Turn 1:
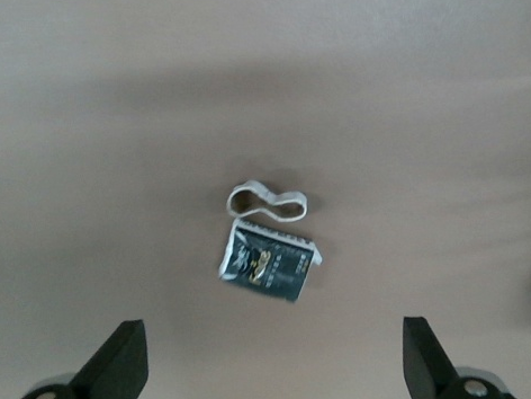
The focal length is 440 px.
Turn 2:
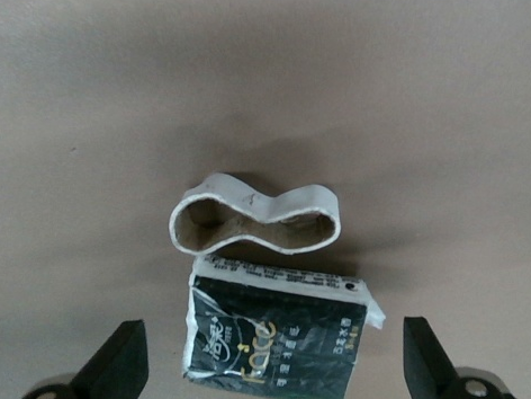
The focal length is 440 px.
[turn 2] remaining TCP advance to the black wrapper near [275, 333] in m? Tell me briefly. 0.015m or so.
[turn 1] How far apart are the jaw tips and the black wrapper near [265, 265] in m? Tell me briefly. I estimate 0.215m.
